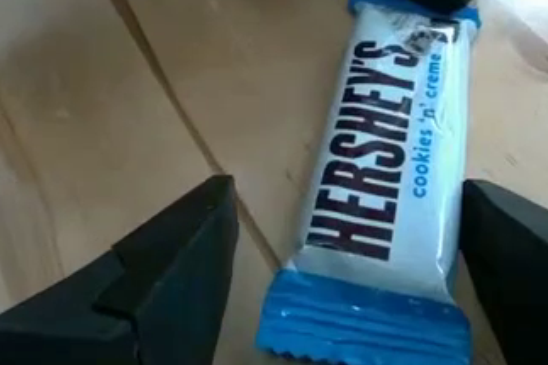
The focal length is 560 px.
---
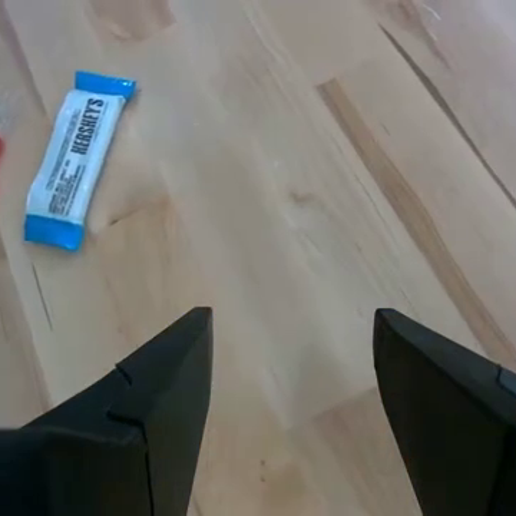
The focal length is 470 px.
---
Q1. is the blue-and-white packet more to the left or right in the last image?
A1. Left

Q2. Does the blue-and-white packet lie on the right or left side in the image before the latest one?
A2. Right

